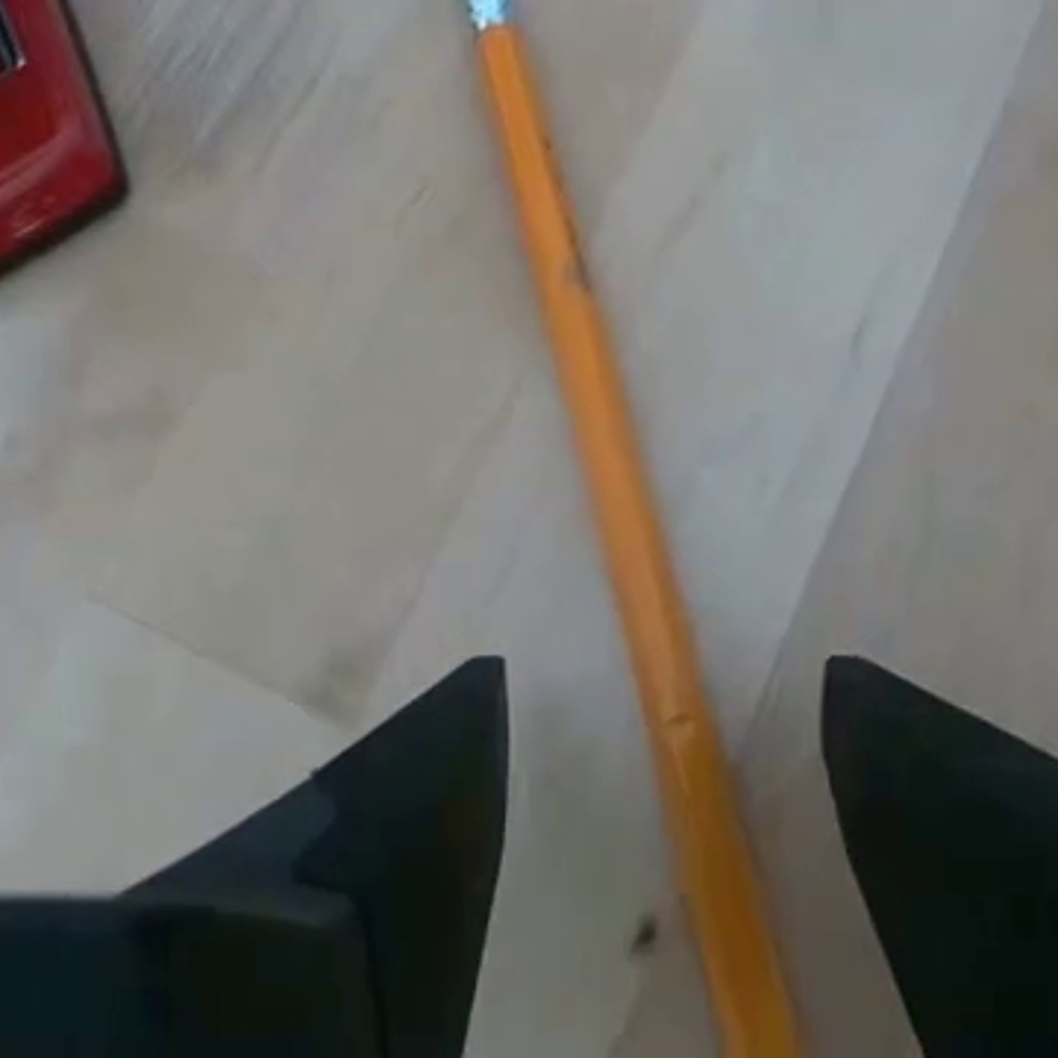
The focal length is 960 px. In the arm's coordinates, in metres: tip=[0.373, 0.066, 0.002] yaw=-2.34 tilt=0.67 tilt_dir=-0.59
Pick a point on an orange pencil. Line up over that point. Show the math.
Orange pencil: at (621, 559)
Spot straight below the gripper: (673, 707)
Offset right in the picture ≈ -0.006 m
Offset up in the picture ≈ 0.018 m
Picture right, in the arm's axes = (cos(yaw), sin(yaw)) = (cos(-2.34), sin(-2.34)) = (-0.696, -0.718)
Picture up, in the arm's axes = (-sin(yaw), cos(yaw)) = (0.718, -0.696)
Move = offset right · picture right + offset up · picture up = -0.006 · (-0.696, -0.718) + 0.018 · (0.718, -0.696) = (0.017, -0.008) m
Target = tip + move = (0.373, 0.066) + (0.017, -0.008) = (0.390, 0.058) m
Distance to move = √(0.017² + (-0.008)²) = 0.019 m
Lined up to begin with (within 0.02 m)? 0.019 < 0.02, so yes
